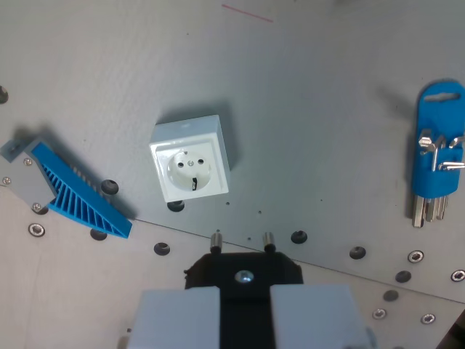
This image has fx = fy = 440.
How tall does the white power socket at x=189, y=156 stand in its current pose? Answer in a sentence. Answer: It's 5.1 centimeters tall.
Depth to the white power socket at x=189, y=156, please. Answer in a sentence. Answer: It's roughly 40.0 centimeters from the lens.
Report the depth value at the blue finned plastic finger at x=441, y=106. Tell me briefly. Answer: About 41.0 centimeters.
